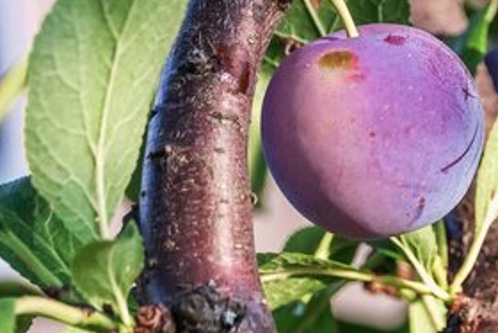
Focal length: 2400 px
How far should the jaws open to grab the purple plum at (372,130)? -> 4.0 cm
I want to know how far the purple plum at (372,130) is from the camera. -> 45.6 cm.
